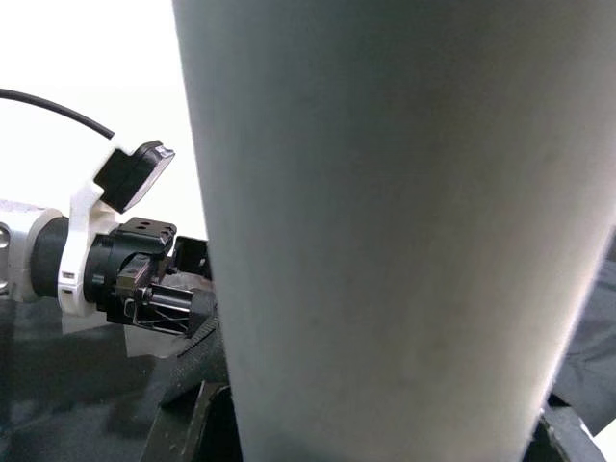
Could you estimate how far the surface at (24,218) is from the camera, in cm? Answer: 22.8 centimetres.
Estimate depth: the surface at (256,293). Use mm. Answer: 55 millimetres.
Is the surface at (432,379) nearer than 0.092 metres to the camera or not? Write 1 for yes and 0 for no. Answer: 1
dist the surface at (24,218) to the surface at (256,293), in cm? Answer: 23.5 centimetres.
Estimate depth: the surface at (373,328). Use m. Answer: 0.050 metres.
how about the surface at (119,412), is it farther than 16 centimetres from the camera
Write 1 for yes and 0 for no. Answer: 1
